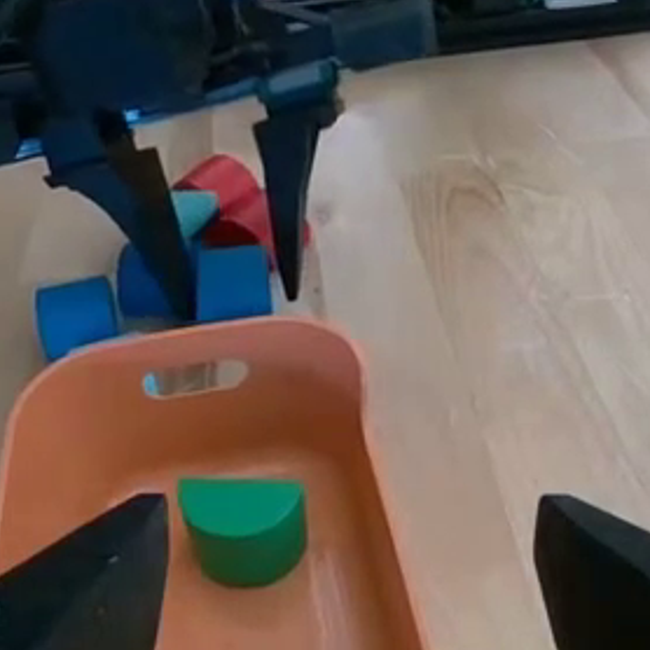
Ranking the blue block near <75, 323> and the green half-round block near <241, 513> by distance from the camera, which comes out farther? the blue block
